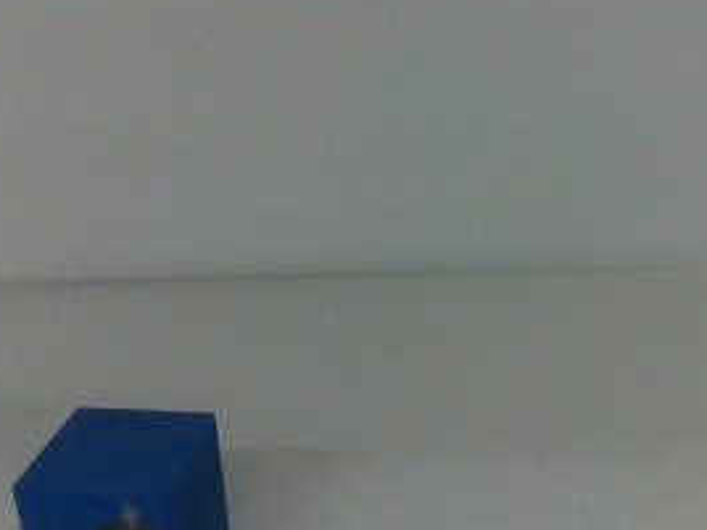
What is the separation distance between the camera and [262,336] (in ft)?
1.95

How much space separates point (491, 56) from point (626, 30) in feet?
0.23

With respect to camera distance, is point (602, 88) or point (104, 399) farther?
point (602, 88)

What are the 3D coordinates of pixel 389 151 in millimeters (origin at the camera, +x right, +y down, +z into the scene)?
(19, -60, 638)

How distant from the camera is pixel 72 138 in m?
0.65

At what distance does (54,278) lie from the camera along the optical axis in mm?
680

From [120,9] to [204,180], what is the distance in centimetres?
9.7

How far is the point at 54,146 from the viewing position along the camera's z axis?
2.129 ft

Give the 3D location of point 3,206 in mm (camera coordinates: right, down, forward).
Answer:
(-186, -31, 665)

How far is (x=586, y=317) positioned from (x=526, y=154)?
0.319 feet

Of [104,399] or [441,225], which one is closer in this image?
[104,399]

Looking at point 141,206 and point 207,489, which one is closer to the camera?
point 207,489

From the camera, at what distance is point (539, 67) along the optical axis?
0.61 m

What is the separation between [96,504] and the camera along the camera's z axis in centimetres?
39.0

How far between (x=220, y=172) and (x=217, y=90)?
4.5 centimetres

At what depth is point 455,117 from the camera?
628 millimetres

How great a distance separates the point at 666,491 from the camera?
45.5cm

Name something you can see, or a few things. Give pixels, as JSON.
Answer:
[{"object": "blue cube", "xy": [122, 502]}]
